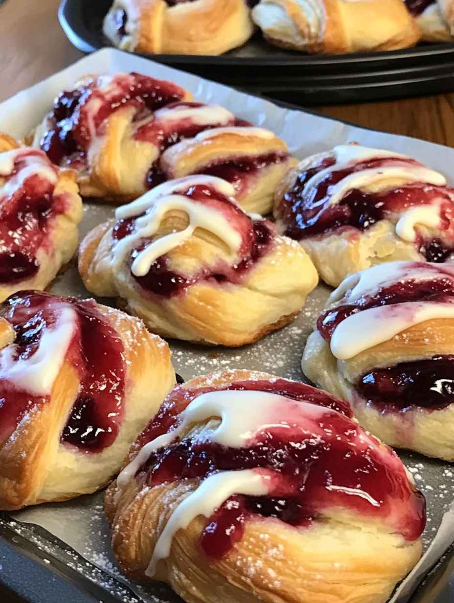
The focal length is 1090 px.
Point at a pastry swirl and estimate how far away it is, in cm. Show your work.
Location: (198, 265)
Edge pixels: (86, 238), (308, 290)
Size in the image = sqrt((308 - 86)**2 + (290 - 238)**2) = 228 px
Actual size ~ 8.8 cm
Depth = focal length * actual size / size in the image = 1090 * 8.8 / 228 = 42.1 cm
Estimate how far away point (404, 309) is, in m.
0.383
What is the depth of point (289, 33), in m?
0.570
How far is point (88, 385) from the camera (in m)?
0.370
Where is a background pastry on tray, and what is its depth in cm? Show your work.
Location: (156, 140)
Edge pixels: (42, 122), (293, 163)
Size in the image = sqrt((293 - 42)**2 + (163 - 122)**2) = 254 px
Actual size ~ 11.5 cm
Depth = focal length * actual size / size in the image = 1090 * 11.5 / 254 = 49.4 cm
